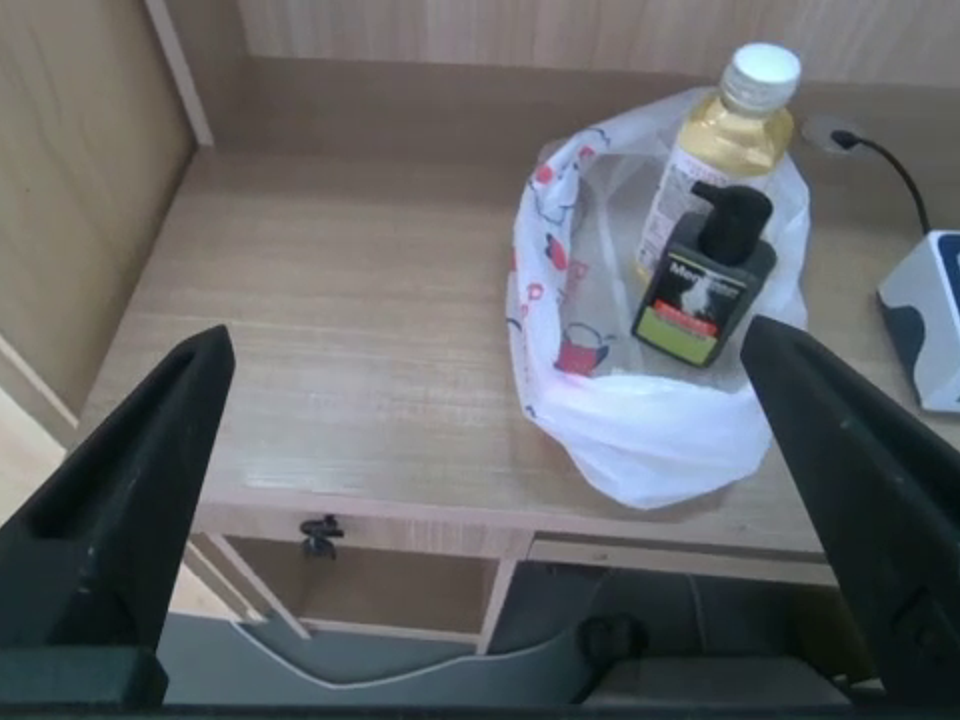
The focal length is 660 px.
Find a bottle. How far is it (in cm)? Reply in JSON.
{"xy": [715, 267], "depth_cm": 39.7}
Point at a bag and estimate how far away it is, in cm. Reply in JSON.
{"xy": [657, 423], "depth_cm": 35.9}
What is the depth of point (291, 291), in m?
0.509
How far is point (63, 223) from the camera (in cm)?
45.2
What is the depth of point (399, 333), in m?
0.487
